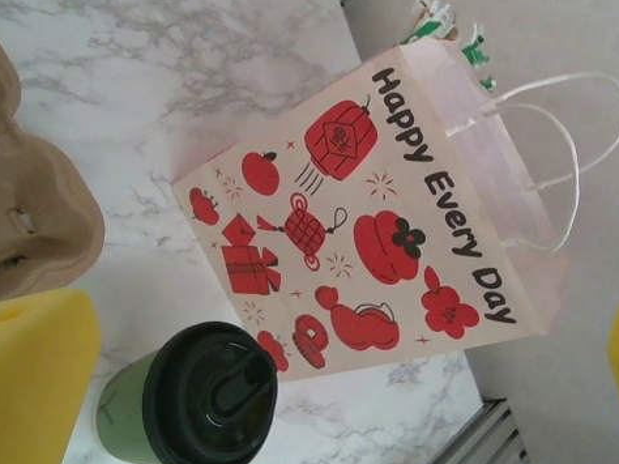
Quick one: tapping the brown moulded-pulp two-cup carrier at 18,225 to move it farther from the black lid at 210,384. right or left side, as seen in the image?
right
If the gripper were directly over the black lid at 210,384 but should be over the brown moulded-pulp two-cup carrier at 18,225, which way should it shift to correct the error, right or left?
left
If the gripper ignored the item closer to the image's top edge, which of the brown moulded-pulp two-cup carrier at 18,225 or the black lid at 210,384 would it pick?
the black lid
